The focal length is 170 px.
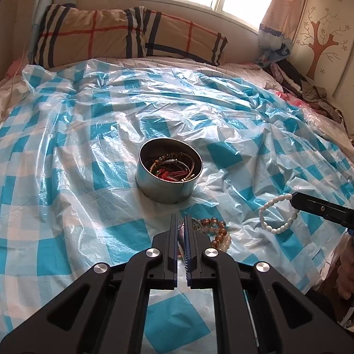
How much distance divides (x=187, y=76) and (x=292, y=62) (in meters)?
1.353

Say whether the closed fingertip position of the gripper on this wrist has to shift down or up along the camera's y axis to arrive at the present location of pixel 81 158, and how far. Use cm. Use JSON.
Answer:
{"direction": "up", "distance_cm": 6.6}

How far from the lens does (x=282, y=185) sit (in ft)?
1.073

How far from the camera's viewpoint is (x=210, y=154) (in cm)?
32.7

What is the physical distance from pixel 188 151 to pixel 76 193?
0.190 m

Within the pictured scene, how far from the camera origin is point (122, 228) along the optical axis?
0.199 meters

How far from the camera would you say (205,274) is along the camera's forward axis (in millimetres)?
66

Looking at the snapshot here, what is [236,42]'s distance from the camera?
91.1 cm

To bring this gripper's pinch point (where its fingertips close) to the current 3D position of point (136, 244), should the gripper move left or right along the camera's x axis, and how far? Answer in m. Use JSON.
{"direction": "left", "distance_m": 0.050}

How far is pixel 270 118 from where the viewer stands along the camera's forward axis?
21.07 inches

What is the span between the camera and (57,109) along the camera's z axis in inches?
13.28

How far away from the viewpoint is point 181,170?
0.879ft

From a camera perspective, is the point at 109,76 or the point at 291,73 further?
the point at 291,73

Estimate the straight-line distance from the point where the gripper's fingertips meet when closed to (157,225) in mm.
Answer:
94

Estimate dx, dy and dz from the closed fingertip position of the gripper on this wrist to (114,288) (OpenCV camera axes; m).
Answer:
(-0.030, 0.017, -0.069)

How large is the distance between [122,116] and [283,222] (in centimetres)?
38.0

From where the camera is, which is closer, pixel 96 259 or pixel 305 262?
pixel 96 259

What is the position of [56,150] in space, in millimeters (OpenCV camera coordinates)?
(-218, -48, 245)

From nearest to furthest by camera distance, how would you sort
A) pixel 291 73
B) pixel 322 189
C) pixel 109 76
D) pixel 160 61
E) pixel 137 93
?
pixel 322 189 < pixel 137 93 < pixel 109 76 < pixel 160 61 < pixel 291 73

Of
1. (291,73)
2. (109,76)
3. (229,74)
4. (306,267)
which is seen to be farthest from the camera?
(291,73)

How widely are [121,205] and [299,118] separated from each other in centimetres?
82.0

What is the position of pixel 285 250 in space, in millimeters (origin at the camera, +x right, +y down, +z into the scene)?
(167, 114, 200)

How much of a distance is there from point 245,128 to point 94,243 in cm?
42.7

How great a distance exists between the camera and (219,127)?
368mm

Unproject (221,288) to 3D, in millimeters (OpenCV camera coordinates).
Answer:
(17, 42, 52)

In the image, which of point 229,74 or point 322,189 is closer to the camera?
point 322,189

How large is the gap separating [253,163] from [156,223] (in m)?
0.224
